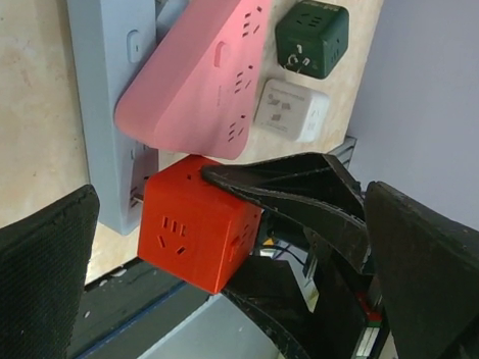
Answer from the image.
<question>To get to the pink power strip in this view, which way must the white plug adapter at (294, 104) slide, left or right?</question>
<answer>Left</answer>
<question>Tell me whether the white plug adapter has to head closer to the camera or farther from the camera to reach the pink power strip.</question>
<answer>Closer</answer>
